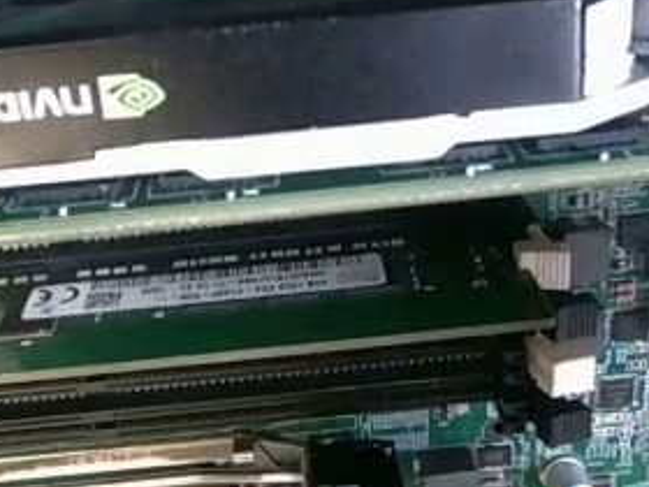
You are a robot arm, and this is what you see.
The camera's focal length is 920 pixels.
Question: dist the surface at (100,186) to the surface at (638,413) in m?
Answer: 0.133 m.

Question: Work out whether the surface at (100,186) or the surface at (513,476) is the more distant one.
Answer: The surface at (513,476).

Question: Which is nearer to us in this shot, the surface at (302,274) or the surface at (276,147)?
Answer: The surface at (276,147).

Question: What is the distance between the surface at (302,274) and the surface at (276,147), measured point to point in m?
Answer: 0.069 m.

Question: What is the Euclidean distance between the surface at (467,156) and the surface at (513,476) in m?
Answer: 0.123 m.

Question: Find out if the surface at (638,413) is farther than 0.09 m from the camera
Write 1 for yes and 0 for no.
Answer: 1

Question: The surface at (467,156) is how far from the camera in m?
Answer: 0.071 m.

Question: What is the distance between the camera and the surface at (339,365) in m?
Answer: 0.163 m.

